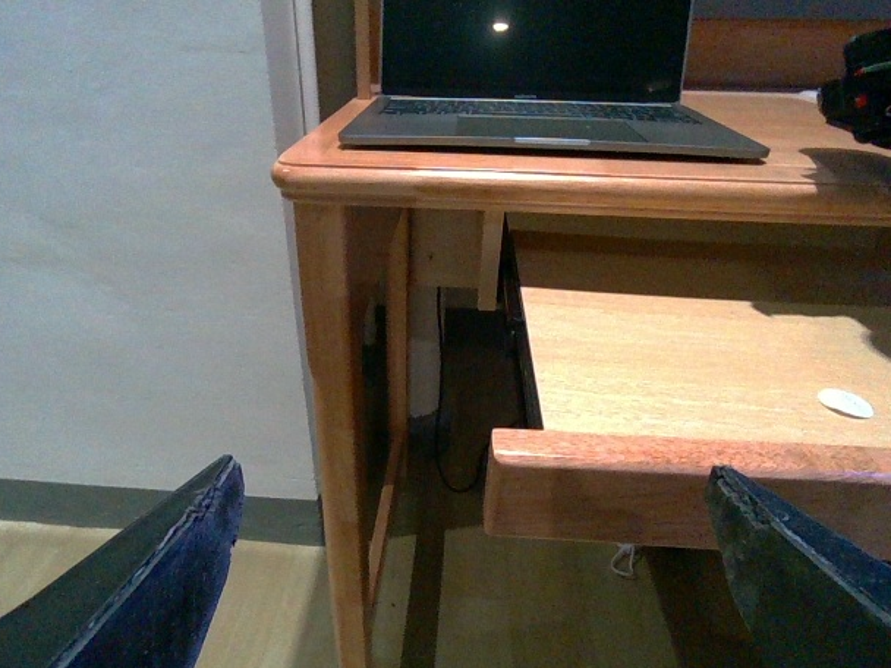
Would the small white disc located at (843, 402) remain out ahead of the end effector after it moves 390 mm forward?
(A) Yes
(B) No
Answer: (B)
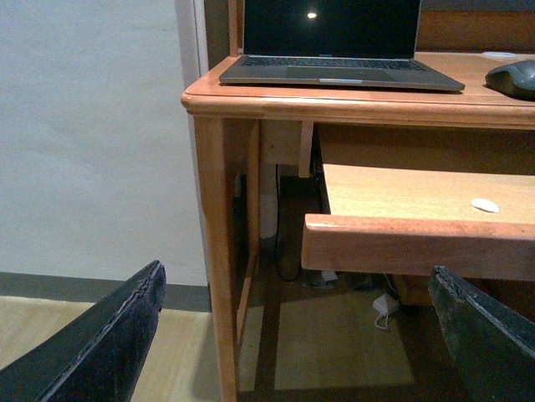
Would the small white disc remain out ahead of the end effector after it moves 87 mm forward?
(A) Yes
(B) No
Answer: (A)
